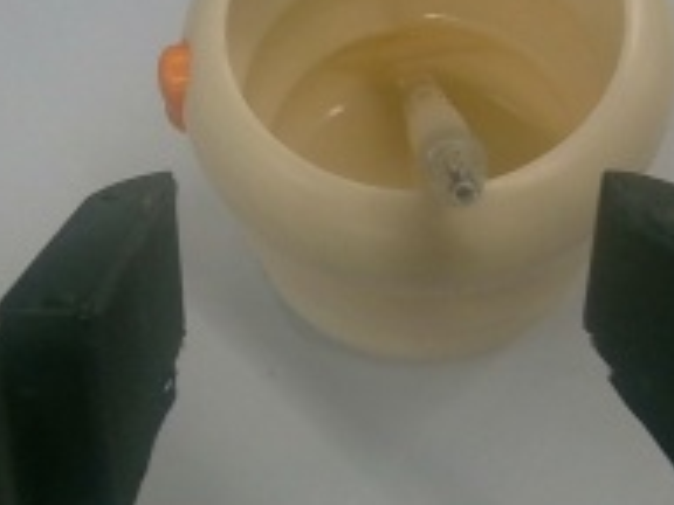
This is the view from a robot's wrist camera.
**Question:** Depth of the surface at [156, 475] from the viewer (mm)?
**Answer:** around 219 millimeters

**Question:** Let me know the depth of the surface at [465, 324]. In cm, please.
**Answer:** around 18 centimeters

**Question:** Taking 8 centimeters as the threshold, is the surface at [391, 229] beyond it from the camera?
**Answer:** yep

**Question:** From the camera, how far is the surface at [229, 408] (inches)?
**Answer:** around 9 inches

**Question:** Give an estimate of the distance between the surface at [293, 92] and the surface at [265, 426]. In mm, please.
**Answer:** around 97 millimeters

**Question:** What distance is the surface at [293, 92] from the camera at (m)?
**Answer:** around 0.22 meters

